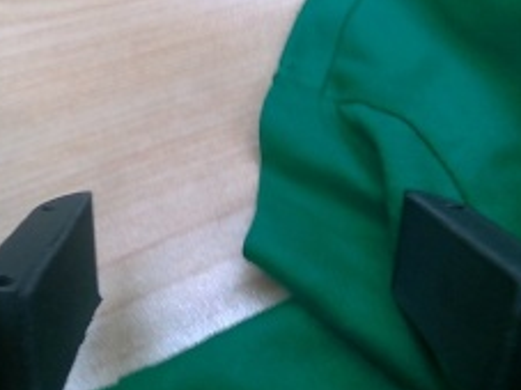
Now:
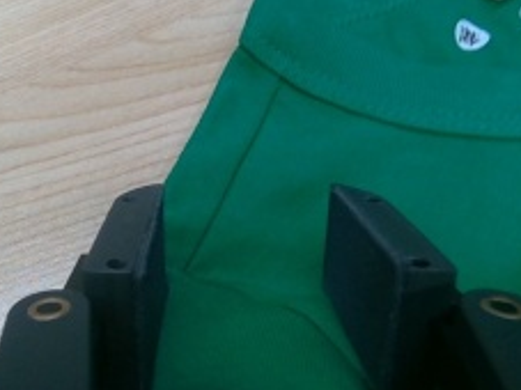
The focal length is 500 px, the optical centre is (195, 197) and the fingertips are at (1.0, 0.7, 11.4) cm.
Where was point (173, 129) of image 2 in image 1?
[172, 5]
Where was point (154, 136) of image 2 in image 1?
[156, 10]
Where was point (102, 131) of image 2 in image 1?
[113, 6]
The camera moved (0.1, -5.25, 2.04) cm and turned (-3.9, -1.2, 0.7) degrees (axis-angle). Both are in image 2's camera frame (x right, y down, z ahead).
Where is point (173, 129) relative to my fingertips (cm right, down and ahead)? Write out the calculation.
Match in image 1: (172, 5)
Lens distortion: small
With the camera's turn undone = (172, 5) rotated by (3.9, 1.2, -0.7) degrees = (179, -35)
Parallax in y = -35 - 129 = -164 px
Pixels from centre = -35 - 197 = -232 px
Depth = (focal length × move down - pixels from centre × move ahead) / parallax = (500 × (-5.25) - (-232) × 2.04) / (-164) = (-2625 - (-473.28)) / (-164) = -2151.72 / (-164) = 13.1 cm
Right of the camera = (x - centre x) × depth / focal length = (173 - 195) × 13.1 / 500 = -0.6 cm
Down from the camera = (y - centre y) × depth / focal length = (129 - 197) × 13.1 / 500 = -1.8 cm
Offset = (right, down, depth) - fingertips = (-0.6, -1.8, 13.1) - (1.0, 0.7, 11.4) = (-1.6, -2.5, 1.7) cm
Would the fingertips close on that exact spot? no
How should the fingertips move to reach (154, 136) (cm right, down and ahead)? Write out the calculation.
Match in image 1: (156, 10)
Lens distortion: small
With the camera's turn undone = (156, 10) rotated by (3.9, 1.2, -0.7) degrees = (163, -29)
Parallax in y = -29 - 136 = -165 px
Pixels from centre = -29 - 197 = -226 px
Depth = (focal length × move down - pixels from centre × move ahead) / parallax = (500 × (-5.25) - (-226) × 2.04) / (-165) = (-2625 - (-461.04)) / (-165) = -2163.96 / (-165) = 13.1 cm
Right of the camera = (x - centre x) × depth / focal length = (154 - 195) × 13.1 / 500 = -1.1 cm
Down from the camera = (y - centre y) × depth / focal length = (136 - 197) × 13.1 / 500 = -1.6 cm
Offset = (right, down, depth) - fingertips = (-1.1, -1.6, 13.1) - (1.0, 0.7, 11.4) = (-2.1, -2.3, 1.7) cm
Would the fingertips close on that exact spot? no
